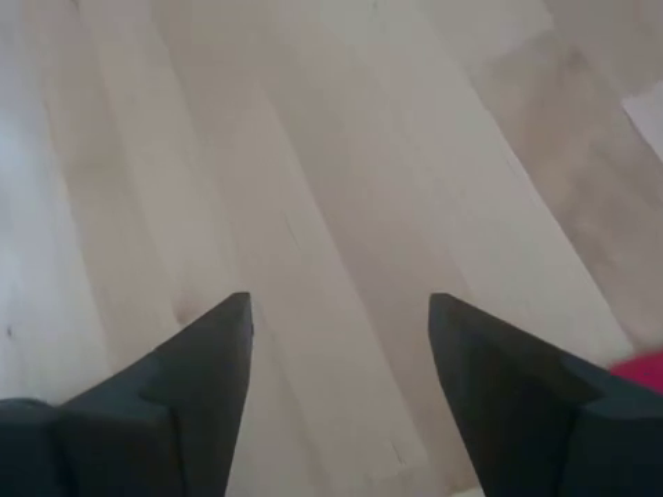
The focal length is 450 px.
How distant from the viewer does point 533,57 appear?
0.21m

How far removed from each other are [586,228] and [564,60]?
79 mm

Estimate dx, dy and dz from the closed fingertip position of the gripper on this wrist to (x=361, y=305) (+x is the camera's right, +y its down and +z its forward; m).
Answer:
(0.011, 0.008, 0.098)

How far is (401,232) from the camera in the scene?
210mm

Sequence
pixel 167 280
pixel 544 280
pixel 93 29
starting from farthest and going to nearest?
pixel 93 29
pixel 167 280
pixel 544 280

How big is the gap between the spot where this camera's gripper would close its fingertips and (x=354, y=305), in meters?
0.10

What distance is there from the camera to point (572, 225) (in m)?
0.20

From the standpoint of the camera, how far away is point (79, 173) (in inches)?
10.31

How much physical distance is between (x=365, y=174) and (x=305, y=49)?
0.267 feet

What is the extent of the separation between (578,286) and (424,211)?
0.227ft

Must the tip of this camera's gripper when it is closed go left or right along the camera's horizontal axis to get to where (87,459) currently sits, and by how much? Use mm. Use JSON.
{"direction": "left", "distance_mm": 24}

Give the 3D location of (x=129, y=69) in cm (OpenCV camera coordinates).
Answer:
(-12.6, -11.1, 26.9)

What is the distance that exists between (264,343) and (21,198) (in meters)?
0.19

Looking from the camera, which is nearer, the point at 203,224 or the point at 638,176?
the point at 638,176

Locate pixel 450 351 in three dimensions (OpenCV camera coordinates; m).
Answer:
(0.025, 0.022, 0.097)

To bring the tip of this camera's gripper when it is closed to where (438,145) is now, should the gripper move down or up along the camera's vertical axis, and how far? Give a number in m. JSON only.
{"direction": "up", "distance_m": 0.067}

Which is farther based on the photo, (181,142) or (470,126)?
(181,142)

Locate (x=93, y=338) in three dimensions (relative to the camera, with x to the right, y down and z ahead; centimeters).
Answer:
(-13.1, 5.0, 23.7)

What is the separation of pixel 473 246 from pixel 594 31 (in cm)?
11.2

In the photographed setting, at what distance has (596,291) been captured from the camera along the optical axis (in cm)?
18.7

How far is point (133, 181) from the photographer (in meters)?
0.25

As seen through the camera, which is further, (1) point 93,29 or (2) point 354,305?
(1) point 93,29

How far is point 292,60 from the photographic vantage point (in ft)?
0.80

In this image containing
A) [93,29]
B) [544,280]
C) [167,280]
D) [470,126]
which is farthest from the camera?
[93,29]

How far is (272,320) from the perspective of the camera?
0.708 ft

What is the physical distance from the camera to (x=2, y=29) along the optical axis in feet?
1.00

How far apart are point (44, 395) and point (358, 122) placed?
225 millimetres
